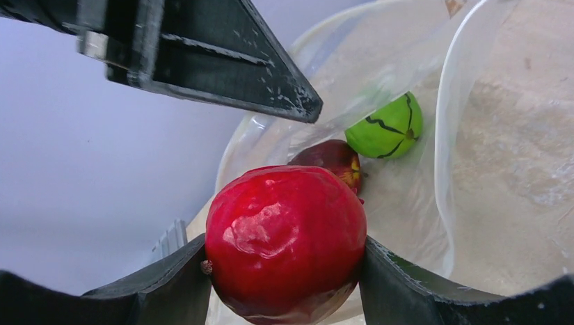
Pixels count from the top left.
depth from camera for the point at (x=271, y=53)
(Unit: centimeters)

Roughly 14.7 cm.

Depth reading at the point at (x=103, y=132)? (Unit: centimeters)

Roughly 48.2 cm.

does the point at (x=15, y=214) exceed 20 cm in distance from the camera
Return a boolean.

True

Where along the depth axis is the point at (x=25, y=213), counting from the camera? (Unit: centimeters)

Roughly 50.9 cm.

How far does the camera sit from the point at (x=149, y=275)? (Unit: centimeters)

Roughly 8.7 cm.

